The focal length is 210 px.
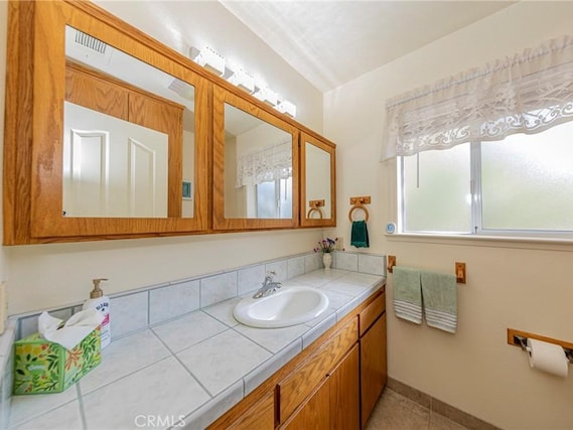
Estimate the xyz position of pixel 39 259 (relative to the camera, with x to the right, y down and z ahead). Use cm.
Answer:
(-76, 14, 71)

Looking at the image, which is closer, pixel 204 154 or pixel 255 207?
pixel 204 154

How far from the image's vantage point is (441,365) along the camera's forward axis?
1.33 metres

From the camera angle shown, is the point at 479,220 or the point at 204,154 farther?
the point at 479,220

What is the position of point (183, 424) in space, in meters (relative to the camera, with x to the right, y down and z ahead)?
(-0.22, 0.45, 0.48)

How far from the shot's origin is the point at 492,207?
1241 millimetres

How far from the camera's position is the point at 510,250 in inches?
43.6

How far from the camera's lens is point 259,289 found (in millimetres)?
1287

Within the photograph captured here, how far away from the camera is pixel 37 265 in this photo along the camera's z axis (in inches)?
27.8

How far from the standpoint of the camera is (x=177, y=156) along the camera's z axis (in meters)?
0.90

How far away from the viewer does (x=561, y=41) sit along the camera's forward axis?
0.97 metres

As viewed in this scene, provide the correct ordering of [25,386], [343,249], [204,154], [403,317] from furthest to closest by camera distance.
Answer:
[343,249], [403,317], [204,154], [25,386]

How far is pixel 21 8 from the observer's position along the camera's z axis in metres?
0.60

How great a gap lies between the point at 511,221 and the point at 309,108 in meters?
1.61

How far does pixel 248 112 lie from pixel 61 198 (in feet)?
2.68

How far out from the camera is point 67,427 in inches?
18.8

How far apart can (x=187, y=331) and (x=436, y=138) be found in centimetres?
169

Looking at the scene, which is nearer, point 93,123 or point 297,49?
point 93,123

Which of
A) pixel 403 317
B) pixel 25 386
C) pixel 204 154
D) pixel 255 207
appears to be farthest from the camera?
pixel 403 317

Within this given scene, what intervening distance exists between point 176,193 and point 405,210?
149 centimetres

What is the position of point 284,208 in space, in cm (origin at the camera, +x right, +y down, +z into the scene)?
(-1, -4, 138)

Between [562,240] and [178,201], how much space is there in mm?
1799

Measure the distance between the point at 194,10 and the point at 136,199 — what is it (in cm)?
103
